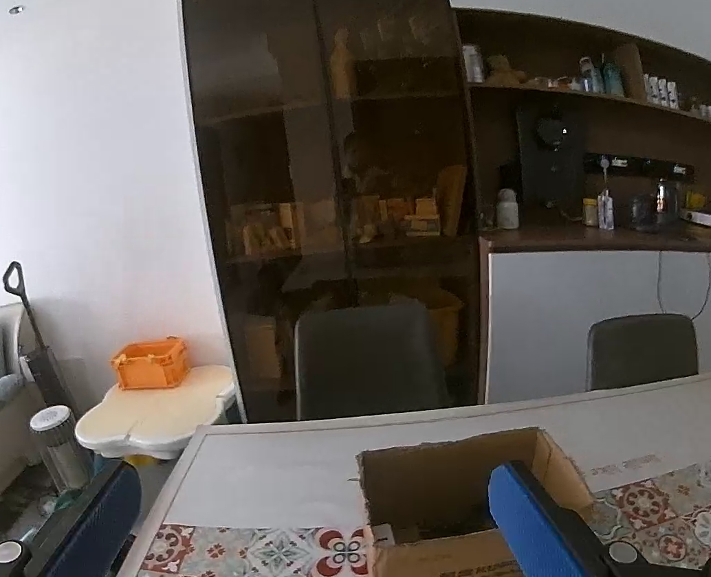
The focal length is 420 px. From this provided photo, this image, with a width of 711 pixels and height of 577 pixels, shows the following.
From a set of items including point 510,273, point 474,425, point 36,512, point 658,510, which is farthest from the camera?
point 36,512

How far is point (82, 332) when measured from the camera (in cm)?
170.1

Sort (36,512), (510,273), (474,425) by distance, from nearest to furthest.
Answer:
(474,425) < (510,273) < (36,512)

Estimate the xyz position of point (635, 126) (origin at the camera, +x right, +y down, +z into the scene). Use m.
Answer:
(1.212, -0.738, 1.441)

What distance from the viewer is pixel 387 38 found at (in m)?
1.161

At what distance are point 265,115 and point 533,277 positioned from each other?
37.01 inches

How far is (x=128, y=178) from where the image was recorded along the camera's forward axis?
1562 millimetres

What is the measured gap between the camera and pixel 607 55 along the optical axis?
52.73 inches

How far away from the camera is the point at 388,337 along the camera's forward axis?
1.111 m

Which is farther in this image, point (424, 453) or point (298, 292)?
point (298, 292)

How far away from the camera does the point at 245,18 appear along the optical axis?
43.44 inches

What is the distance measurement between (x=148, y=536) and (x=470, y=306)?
46.29 inches

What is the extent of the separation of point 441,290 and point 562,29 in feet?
3.597

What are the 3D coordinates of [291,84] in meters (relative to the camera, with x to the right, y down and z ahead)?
(-0.177, -0.625, 1.171)

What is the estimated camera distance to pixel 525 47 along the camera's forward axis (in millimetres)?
1359

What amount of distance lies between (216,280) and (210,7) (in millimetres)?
920

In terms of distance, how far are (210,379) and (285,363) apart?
1.241ft

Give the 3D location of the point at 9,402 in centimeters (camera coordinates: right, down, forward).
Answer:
(-159.3, 47.8, 141.4)

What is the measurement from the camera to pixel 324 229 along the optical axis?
1326 millimetres

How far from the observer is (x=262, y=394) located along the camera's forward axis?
4.795ft

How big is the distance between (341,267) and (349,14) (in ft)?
2.738

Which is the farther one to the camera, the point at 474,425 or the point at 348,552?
the point at 474,425

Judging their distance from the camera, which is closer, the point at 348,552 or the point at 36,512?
the point at 348,552
